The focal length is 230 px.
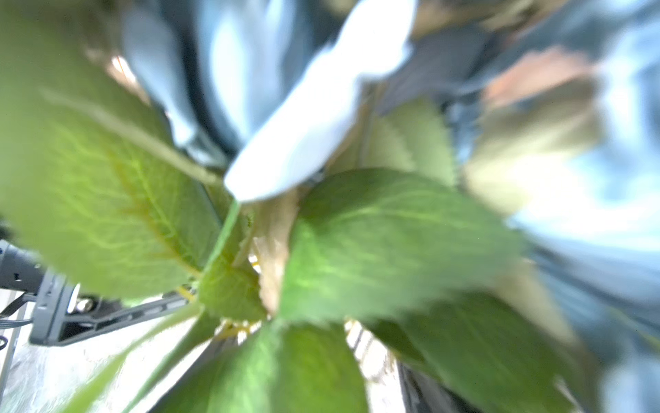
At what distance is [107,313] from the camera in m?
0.135

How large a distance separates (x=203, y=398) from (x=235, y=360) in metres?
0.011

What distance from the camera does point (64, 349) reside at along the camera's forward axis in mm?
335

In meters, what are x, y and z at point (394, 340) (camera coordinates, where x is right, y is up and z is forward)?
(0.017, -0.027, 0.049)

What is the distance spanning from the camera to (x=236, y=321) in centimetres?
7.2

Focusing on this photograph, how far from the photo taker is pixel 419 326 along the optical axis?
4.7cm

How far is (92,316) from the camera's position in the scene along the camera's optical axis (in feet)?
0.424

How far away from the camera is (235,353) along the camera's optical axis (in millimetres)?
62

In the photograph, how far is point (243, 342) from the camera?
0.211ft

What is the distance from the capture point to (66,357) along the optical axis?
0.326 m

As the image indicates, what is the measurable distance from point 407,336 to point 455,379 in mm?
11

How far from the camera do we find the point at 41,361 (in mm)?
323

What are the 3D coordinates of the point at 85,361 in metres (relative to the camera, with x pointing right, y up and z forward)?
(-0.320, -0.210, 0.321)

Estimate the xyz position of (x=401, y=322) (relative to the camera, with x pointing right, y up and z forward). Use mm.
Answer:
(18, -23, 47)
